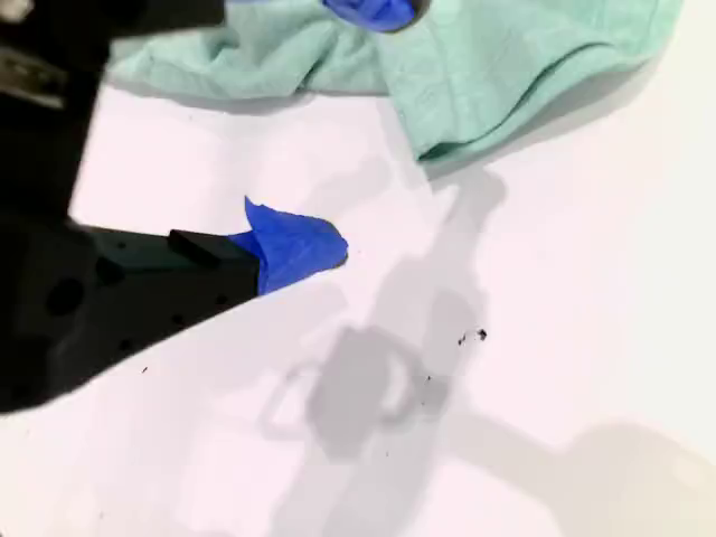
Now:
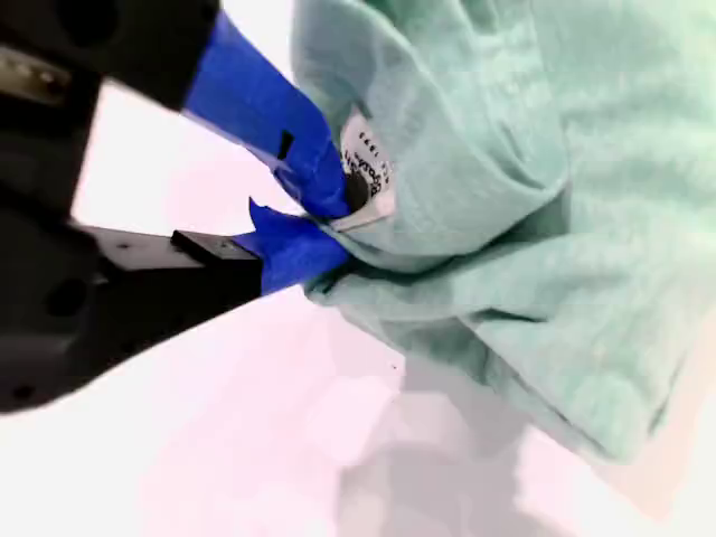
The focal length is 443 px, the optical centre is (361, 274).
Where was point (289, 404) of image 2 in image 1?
[151, 166]
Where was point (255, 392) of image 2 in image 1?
[132, 160]
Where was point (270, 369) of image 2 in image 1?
[142, 145]
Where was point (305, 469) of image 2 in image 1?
[155, 203]
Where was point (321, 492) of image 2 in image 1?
[161, 215]
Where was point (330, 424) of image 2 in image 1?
[172, 175]
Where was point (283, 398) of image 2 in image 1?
[148, 163]
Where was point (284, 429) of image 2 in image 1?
[146, 181]
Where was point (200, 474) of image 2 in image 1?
[93, 218]
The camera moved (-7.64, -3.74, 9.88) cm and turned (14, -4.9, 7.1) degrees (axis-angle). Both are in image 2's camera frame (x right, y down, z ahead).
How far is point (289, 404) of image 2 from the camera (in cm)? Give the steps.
In image 1: (151, 166)
Lens distortion: small
With the camera's turn undone = (151, 166) rotated by (-14, 4.9, -7.1) degrees = (195, 301)
Parallax in y = 301 - 404 = -103 px
Pixels from centre = 301 - 274 = 27 px
Depth = (focal length · move down - pixels from centre · move ahead) / parallax = (443 · (-3.74) - 27 · 9.88) / (-103) = (-1656.82 - 266.76) / (-103) = -1923.58 / (-103) = 18.7 cm
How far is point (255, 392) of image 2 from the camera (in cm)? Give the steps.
In image 1: (132, 160)
Lens distortion: small
With the camera's turn undone = (132, 160) rotated by (-14, 4.9, -7.1) degrees = (178, 297)
Parallax in y = 297 - 392 = -95 px
Pixels from centre = 297 - 274 = 23 px
Depth = (focal length · move down - pixels from centre · move ahead) / parallax = (443 · (-3.74) - 23 · 9.88) / (-95) = (-1656.82 - 227.24) / (-95) = -1884.06 / (-95) = 19.8 cm
